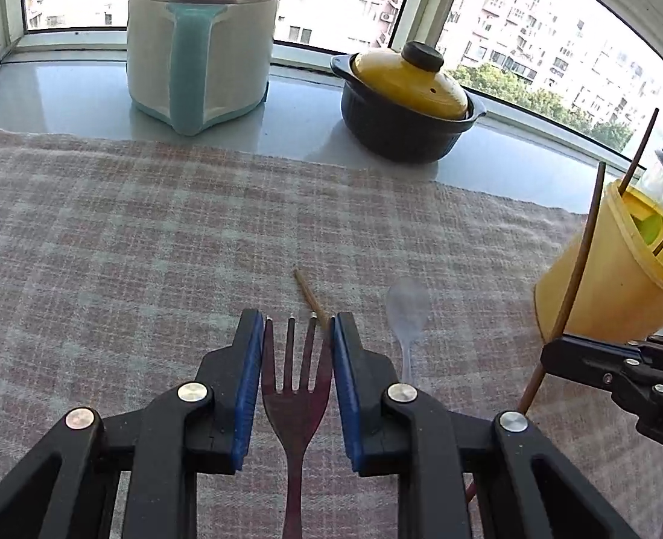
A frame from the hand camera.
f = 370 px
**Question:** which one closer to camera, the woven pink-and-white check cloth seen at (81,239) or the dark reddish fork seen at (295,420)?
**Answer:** The dark reddish fork.

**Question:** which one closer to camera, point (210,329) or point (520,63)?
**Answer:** Point (210,329).

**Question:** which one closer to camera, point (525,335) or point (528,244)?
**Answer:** Point (525,335).

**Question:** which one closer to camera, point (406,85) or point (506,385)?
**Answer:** Point (506,385).

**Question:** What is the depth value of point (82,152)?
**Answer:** 11.5in.

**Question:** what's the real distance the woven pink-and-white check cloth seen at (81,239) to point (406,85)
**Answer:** 13.4in.

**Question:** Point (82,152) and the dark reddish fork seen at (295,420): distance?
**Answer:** 13.0in.

